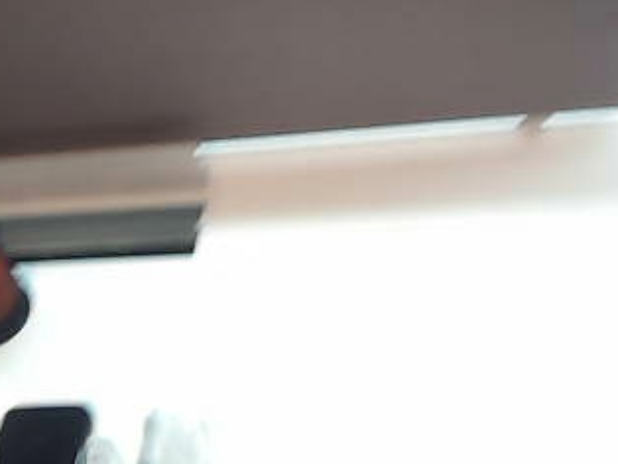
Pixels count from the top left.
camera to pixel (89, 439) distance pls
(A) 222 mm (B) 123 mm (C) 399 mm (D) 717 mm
(D)
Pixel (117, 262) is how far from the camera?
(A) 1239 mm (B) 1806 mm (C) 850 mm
(C)
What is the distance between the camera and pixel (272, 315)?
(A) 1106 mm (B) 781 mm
(B)
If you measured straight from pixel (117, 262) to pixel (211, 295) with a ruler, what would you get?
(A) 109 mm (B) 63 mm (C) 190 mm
(A)
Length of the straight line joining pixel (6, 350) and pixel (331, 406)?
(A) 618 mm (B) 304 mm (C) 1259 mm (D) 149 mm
(B)
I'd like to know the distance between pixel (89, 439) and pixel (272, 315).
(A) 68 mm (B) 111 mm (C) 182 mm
(C)
